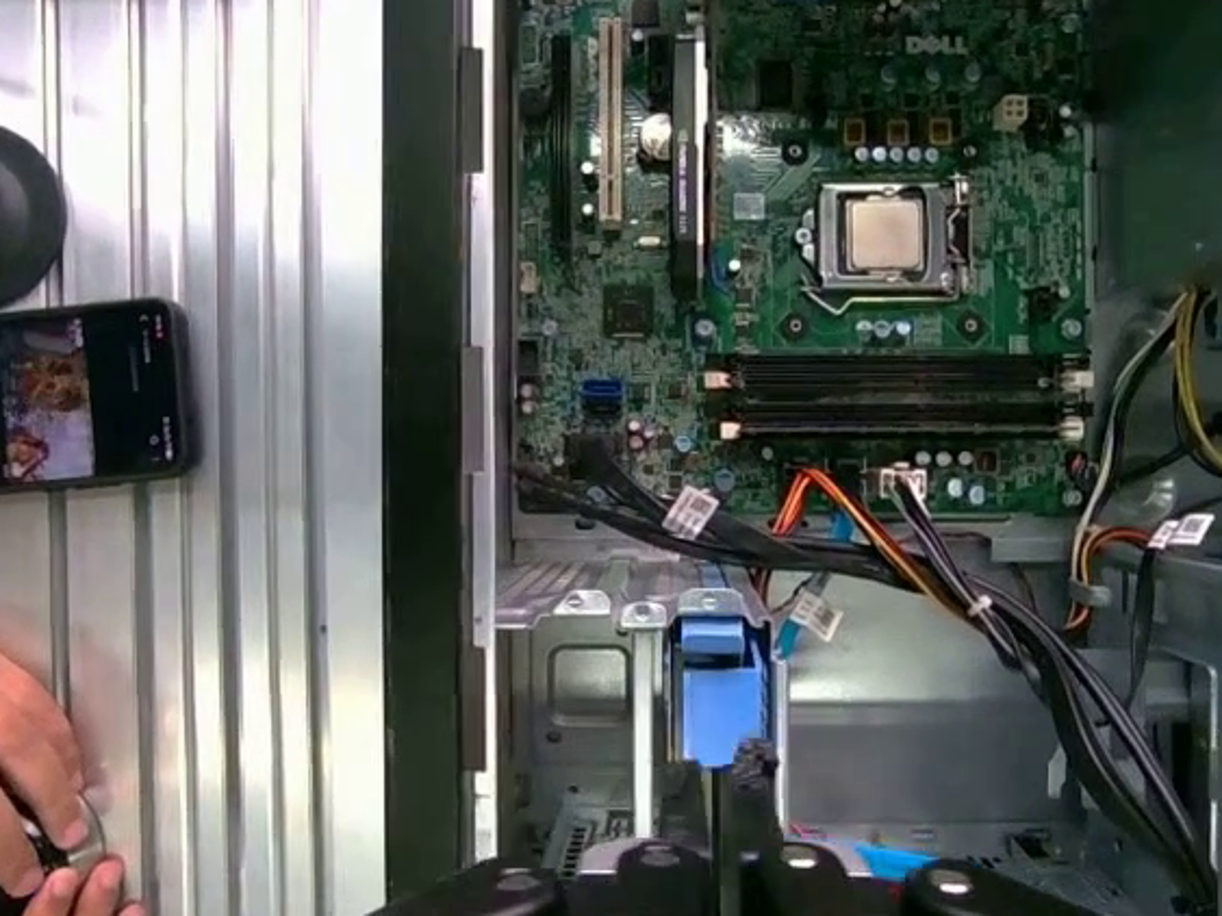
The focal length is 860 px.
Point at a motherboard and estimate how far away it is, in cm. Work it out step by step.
Position in the image: (804, 207)
Edge pixels: (517, 232), (1086, 232)
Size in the image = 1086 - 517 = 569 px
Actual size: about 24.3 cm
Depth = focal length * actual size / size in the image = 860 * 24.3 / 569 = 36.7 cm
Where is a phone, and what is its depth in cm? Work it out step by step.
Position in the image: (81, 402)
Edge pixels: (68, 306), (84, 485)
Size in the image = sqrt((84 - 68)^2 + (485 - 306)^2) = 180 px
Actual size: about 7.9 cm
Depth = focal length * actual size / size in the image = 860 * 7.9 / 180 = 37.7 cm
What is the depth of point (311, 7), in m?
0.384
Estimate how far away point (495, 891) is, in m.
0.103
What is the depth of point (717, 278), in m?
0.364
